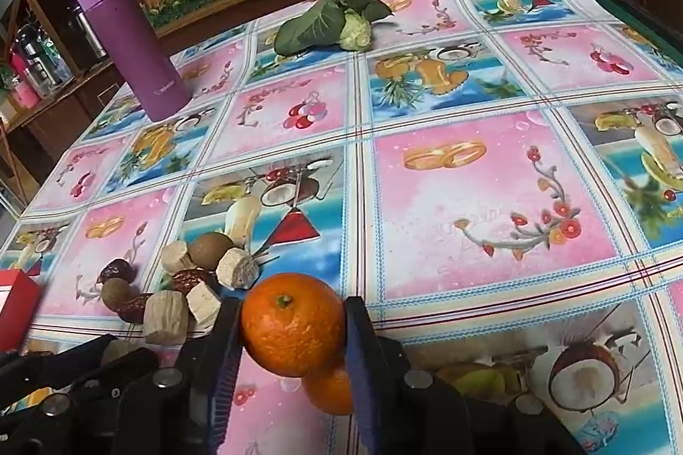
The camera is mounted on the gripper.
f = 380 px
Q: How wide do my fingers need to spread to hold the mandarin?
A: approximately 3.0 centimeters
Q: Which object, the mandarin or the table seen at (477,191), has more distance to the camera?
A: the table
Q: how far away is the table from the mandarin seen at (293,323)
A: approximately 14.3 centimeters
